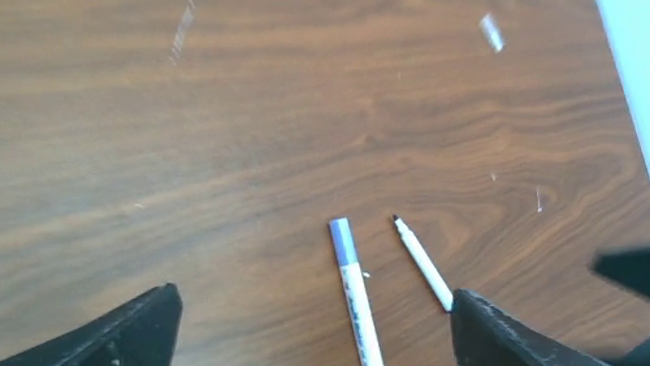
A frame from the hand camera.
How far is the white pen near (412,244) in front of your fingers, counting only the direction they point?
About 0.149 meters.
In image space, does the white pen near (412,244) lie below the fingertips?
No.
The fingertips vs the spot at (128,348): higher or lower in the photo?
In the photo, the fingertips appear higher than the spot at (128,348).
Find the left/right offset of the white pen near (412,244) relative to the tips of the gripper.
Should be 0.061 meters right.
